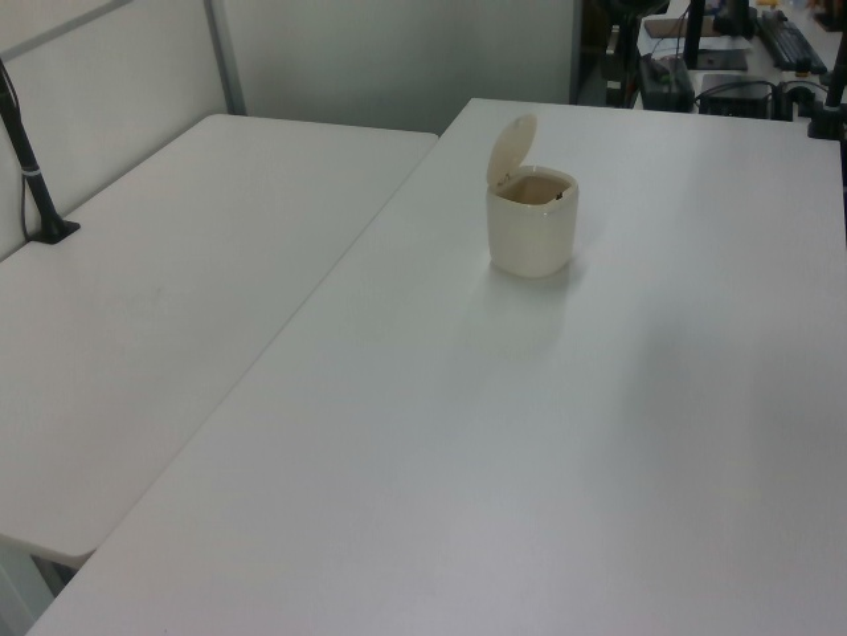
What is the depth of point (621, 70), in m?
0.973
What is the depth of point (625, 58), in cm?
99.1
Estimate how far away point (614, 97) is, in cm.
103.0
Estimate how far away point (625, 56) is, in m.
0.994
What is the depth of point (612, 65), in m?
0.970
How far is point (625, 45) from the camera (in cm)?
97.1
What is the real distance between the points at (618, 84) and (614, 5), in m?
0.106
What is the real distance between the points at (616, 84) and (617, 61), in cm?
6.5
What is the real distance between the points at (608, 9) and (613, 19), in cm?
1.2
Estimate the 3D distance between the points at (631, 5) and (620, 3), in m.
0.014
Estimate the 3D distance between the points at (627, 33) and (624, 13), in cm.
3.2
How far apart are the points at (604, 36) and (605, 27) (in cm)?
1.1
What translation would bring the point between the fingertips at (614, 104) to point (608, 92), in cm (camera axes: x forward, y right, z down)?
-1.4, -1.2, -1.2
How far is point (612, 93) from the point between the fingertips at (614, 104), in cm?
2.5
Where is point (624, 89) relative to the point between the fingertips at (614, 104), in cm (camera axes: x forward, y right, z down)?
-2.5, 0.6, -1.2
